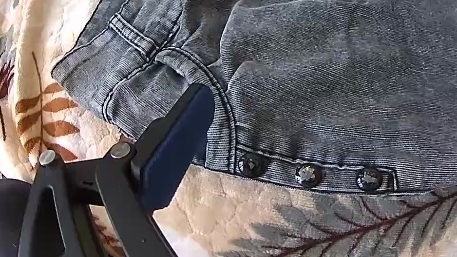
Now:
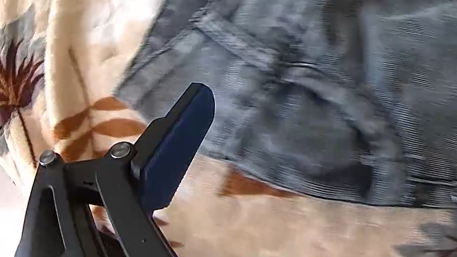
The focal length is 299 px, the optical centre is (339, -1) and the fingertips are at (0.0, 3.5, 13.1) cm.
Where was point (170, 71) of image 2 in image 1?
[87, 59]
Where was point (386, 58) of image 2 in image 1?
[234, 40]
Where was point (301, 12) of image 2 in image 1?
[175, 9]
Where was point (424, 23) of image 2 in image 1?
[284, 9]
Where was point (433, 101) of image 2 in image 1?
[272, 76]
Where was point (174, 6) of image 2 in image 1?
[100, 15]
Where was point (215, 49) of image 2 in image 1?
[118, 42]
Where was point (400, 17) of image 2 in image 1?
[263, 6]
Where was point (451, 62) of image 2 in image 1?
[305, 43]
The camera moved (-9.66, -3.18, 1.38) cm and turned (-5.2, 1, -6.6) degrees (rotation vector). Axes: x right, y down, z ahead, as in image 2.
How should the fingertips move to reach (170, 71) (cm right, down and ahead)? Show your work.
Match in image 1: (87, 59)
Lens distortion: too large to triangulate
Depth ≈ 14.2 cm
Right of the camera ≈ -9.3 cm
Down from the camera ≈ 3.9 cm
From the fingertips = (right, down, depth) − fingertips = (-9.3, 3.9, 14.2) − (0.0, 3.5, 13.1) = (-9.3, 0.4, 1.1) cm
Would closing now pinch that exact spot? no
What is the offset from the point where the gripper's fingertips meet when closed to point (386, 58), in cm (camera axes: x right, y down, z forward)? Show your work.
Match in image 1: (234, 40)
Lens distortion: small
Corrected for the turn = (234, 40) rotated by (5.2, -1, 6.6) degrees = (226, 0)
Disparity in x = 226 − 386 = -160 px
Pixels from centre = 226 − 339 = -113 px
Depth = (focal length × move right − pixels from centre × move ahead) / disparity = (299 × (-9.66) − (-113) × 1.38) / (-160) = (-2888.34 − (-155.94)) / (-160) = -2732.4 / (-160) = 17.1 cm
Right of the camera = (x − centre x) × depth / focal length = (386 − 339) × 17.1 / 299 = 2.7 cm
Down from the camera = (y − centre y) × depth / focal length = (58 − (-1)) × 17.1 / 299 = 3.4 cm
From the fingertips = (right, down, depth) − fingertips = (2.7, 3.4, 17.1) − (0.0, 3.5, 13.1) = (2.7, -0.1, 4.0) cm
Would closing now pinch that exact spot? no
